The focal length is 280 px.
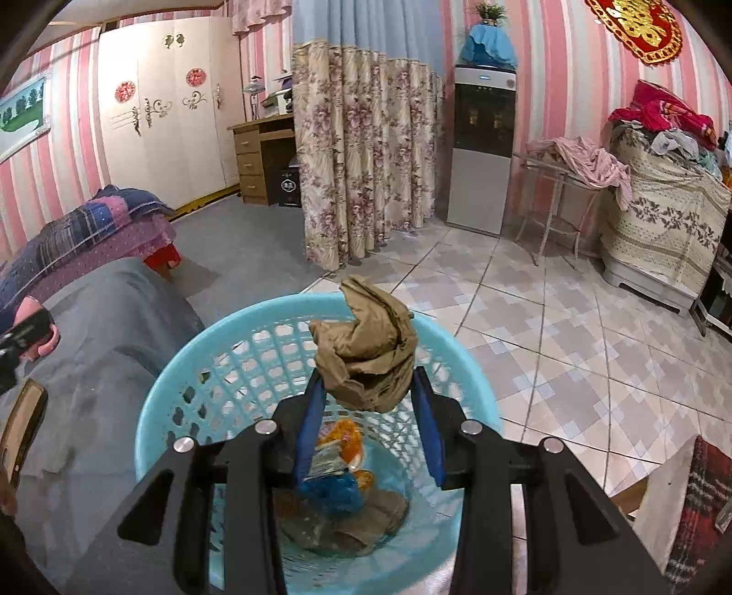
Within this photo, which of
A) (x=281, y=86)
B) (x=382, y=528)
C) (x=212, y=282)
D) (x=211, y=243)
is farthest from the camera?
(x=281, y=86)

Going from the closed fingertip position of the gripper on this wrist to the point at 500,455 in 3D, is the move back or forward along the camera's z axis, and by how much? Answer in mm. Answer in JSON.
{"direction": "back", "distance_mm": 70}

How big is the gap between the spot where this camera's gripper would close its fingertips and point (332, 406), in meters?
0.218

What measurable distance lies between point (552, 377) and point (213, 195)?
3.094 meters

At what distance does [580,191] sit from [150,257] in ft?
7.849

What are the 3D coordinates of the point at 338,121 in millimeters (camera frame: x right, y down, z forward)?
(-101, -637, 852)

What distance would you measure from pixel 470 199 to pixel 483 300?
0.757m

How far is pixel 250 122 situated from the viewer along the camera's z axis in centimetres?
175.4

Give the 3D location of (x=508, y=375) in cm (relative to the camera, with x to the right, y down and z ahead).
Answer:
(43.2, 22.8, 76.4)

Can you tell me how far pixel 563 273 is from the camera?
1.237 meters

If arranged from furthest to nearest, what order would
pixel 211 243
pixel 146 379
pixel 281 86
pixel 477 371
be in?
pixel 281 86 → pixel 211 243 → pixel 146 379 → pixel 477 371

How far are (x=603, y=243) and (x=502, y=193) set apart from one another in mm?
702

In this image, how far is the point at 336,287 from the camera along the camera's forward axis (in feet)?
3.805

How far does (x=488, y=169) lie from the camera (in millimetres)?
1356

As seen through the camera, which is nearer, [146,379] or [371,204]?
[146,379]

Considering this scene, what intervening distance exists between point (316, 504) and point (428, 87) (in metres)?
1.571

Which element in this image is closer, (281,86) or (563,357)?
(563,357)

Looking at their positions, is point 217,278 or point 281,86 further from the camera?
point 281,86

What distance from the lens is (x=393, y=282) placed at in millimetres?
1177

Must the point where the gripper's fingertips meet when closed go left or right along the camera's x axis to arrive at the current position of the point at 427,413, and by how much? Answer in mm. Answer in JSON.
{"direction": "right", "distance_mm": 19}

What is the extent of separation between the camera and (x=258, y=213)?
2002mm

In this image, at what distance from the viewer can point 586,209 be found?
1233 millimetres

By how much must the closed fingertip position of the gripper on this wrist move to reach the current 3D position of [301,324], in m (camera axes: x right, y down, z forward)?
(-0.064, -0.014, 0.137)

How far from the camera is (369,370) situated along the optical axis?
105mm

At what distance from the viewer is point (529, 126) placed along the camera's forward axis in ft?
4.278

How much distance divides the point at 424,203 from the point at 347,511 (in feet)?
4.785

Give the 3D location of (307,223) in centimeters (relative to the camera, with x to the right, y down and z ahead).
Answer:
(-23.6, -30.6, 107.3)
